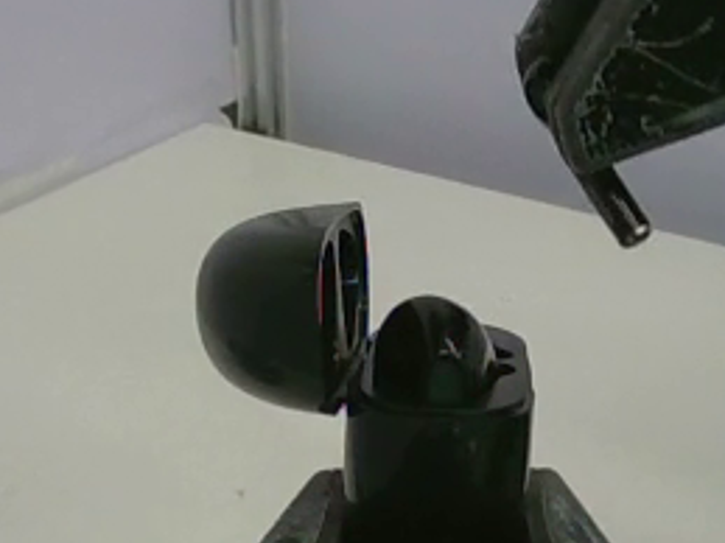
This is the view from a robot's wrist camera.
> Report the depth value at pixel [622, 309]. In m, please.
0.668 m
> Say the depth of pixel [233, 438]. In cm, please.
55.4 cm
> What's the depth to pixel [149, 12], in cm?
89.0 cm
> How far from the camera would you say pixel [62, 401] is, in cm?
58.5 cm
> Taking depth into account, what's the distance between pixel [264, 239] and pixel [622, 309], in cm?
57.8 cm
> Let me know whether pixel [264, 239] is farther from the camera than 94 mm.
yes
